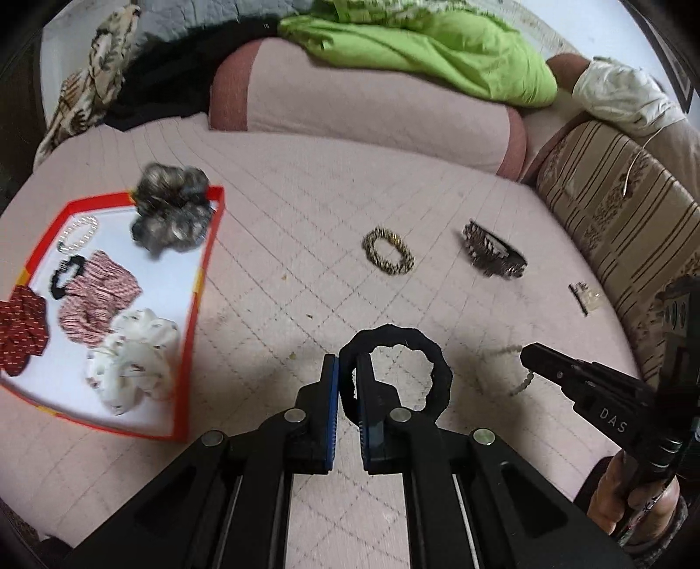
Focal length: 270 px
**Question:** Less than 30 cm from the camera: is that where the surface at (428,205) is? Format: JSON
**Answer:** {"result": false}

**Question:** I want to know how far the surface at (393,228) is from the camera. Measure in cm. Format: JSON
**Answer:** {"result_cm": 33.0}

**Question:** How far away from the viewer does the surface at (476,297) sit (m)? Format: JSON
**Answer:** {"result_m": 0.292}

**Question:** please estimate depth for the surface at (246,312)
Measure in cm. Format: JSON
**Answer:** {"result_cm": 21.8}

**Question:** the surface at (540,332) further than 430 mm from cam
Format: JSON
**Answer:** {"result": false}

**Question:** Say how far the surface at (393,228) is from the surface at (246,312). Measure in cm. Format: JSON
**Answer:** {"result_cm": 20.7}

